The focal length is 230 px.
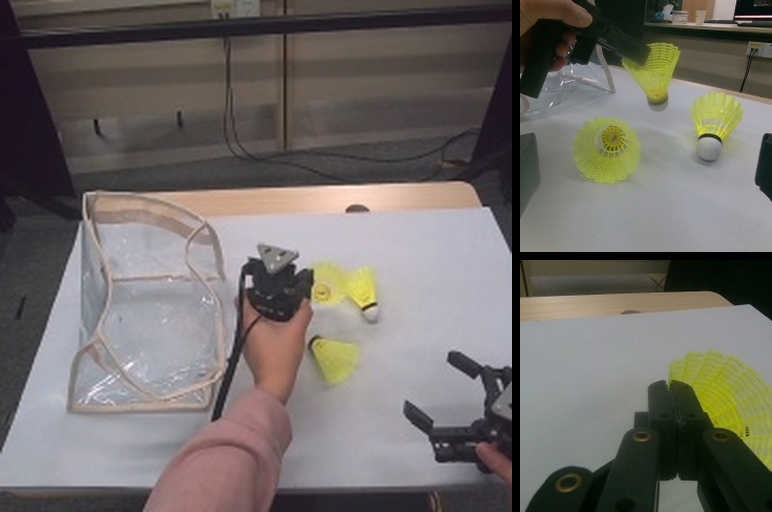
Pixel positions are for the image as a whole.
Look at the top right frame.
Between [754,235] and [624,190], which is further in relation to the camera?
[624,190]

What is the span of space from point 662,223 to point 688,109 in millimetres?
242

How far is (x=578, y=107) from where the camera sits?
384mm

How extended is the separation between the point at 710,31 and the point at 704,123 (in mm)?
1519

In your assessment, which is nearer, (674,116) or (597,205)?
(597,205)

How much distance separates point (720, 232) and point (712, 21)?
1.930m

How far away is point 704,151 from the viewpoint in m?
0.254

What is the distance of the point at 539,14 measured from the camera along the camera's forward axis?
7.35 inches

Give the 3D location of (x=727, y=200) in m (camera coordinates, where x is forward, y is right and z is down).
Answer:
(0.210, 0.072, 0.066)

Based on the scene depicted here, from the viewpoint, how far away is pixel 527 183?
0.076 metres

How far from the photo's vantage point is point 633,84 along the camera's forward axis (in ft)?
1.685

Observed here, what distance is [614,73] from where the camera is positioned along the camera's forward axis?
1.962 feet

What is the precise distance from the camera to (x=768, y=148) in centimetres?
8.7

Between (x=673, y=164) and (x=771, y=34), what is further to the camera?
(x=771, y=34)

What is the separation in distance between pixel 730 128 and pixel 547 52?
22.4cm

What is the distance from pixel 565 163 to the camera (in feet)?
0.798

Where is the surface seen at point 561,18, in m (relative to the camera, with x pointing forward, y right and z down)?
(0.197, -0.076, -0.096)

